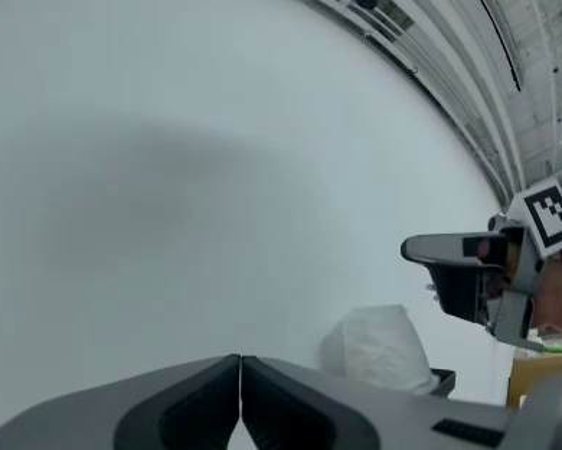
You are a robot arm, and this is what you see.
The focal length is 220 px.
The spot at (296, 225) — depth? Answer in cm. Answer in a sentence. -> From the lens, the spot at (296, 225) is about 25 centimeters away.
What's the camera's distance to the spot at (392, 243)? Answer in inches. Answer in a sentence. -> The estimated depth of the spot at (392, 243) from the camera is 14 inches.
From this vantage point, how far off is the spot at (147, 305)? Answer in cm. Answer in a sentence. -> The range from the camera to the spot at (147, 305) is 14 centimeters.
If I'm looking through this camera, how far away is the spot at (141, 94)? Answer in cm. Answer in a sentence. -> The estimated depth of the spot at (141, 94) from the camera is 20 centimeters.
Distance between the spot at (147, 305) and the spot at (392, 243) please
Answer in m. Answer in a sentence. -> The actual distance between the spot at (147, 305) and the spot at (392, 243) is close to 0.36 meters.
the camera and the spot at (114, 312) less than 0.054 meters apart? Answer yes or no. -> no
